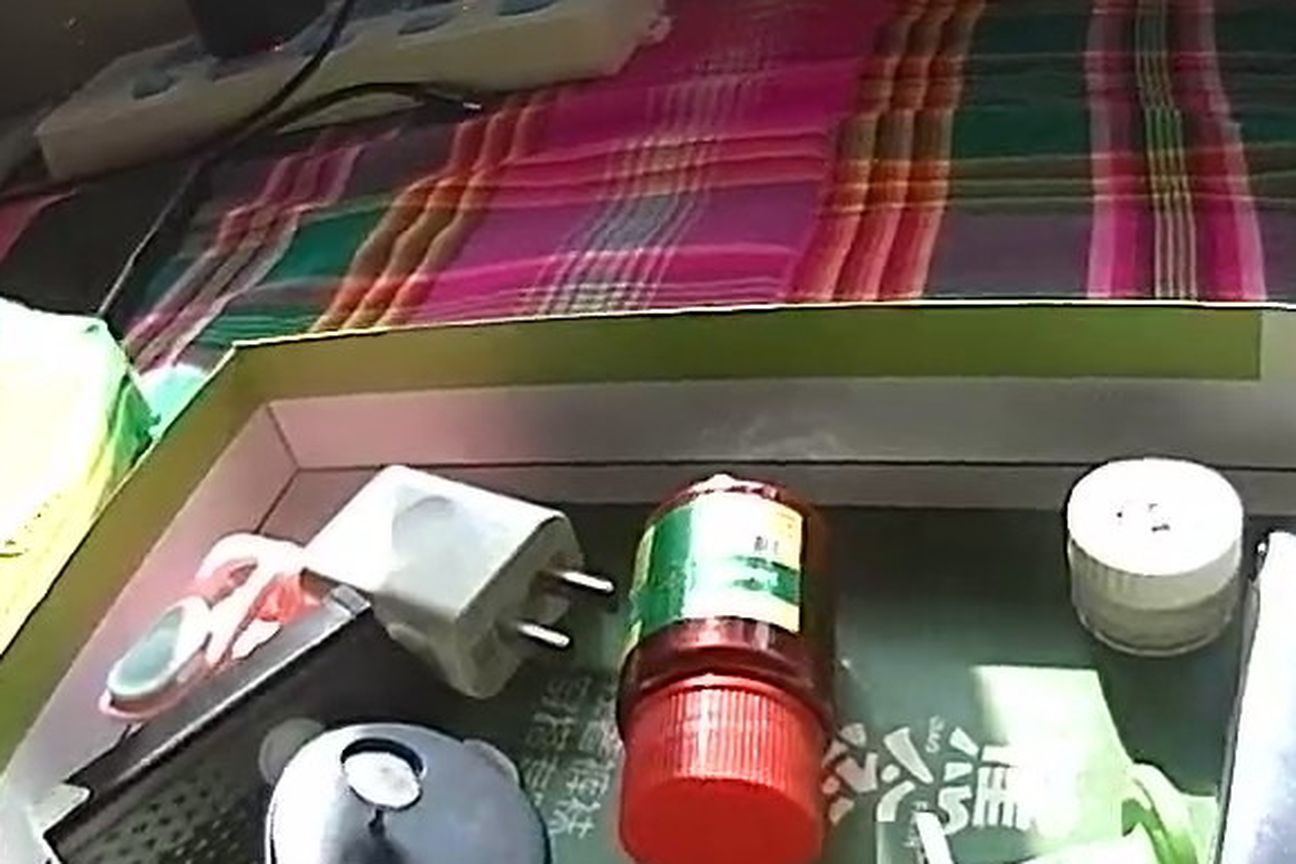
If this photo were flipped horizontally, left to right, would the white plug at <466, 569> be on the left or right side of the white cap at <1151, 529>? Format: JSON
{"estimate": "right"}
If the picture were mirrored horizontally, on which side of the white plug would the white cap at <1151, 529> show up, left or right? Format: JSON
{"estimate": "left"}
